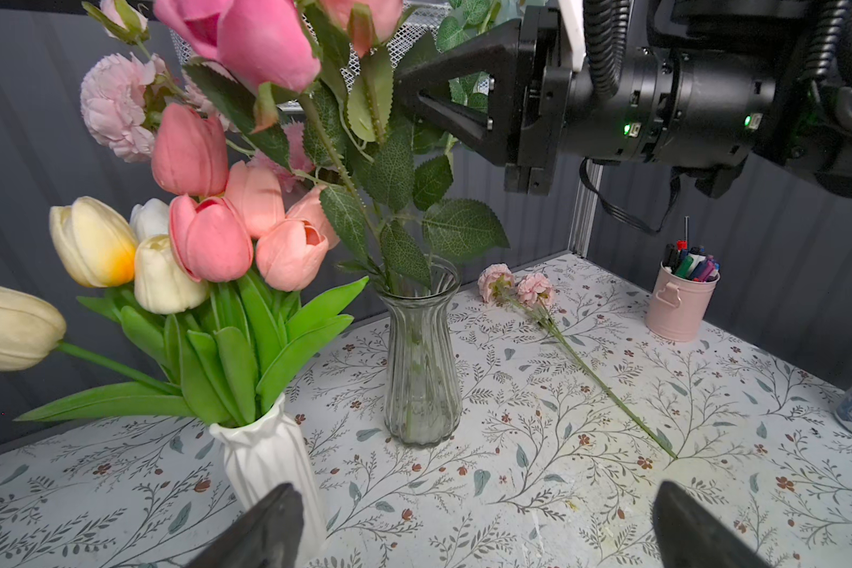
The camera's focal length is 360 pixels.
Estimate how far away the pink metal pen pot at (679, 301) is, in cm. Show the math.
Actual size ≈ 10.9 cm
Edge pixels: (669, 339), (687, 280)
Size in pixels = √((687 - 669)² + (339 - 280)²) = 62 px
Distance from the camera = focal length × actual size / size in pixels = 360 × 10.9 / 62 = 63.3 cm
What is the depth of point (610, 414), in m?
0.52
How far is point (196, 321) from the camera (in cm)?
22.5
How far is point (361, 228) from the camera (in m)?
0.25
